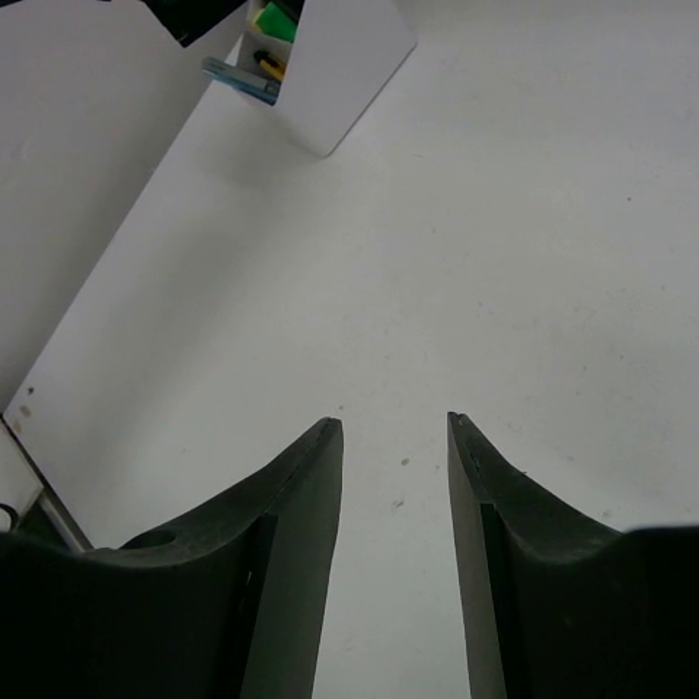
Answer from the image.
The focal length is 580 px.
### What is the depth gap between the gripper fingertips and the white partitioned box near (348, 47), along the approach direction only?
~426 millimeters

### Looking at the image, is the white partitioned box near (348, 47) situated on the gripper's left or right?
left

